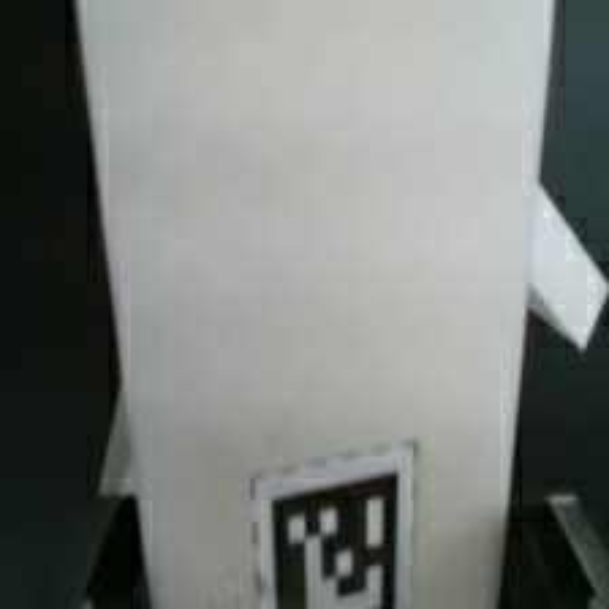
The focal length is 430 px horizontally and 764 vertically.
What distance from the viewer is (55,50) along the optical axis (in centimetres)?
20.2

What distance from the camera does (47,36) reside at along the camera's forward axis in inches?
7.91

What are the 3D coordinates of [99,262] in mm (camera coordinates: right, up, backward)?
(-107, 11, -220)

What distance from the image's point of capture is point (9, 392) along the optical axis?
0.223 meters

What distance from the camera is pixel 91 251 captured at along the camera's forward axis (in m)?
0.219

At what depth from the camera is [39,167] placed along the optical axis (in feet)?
0.686

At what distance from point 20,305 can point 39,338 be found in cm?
1.3

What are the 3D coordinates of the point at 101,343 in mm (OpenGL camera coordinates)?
(-109, -13, -228)

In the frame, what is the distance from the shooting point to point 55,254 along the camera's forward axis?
0.711 ft

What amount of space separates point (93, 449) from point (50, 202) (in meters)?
0.077

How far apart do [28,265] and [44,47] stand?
6.1 centimetres

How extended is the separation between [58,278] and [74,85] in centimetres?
5.5

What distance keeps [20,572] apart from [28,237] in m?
0.110

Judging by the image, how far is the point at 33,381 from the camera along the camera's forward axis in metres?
0.225

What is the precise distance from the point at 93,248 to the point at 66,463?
70 millimetres

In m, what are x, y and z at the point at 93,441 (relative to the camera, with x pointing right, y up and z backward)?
(-0.117, -0.044, -0.235)

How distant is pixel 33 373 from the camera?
224 millimetres

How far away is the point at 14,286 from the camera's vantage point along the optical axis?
0.215 metres
